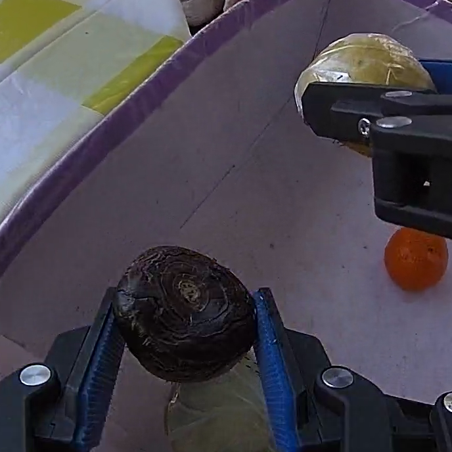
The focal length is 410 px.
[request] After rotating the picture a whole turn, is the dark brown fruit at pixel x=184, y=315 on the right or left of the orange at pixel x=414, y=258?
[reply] left
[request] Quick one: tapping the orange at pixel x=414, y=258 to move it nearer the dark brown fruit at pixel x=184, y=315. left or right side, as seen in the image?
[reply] right
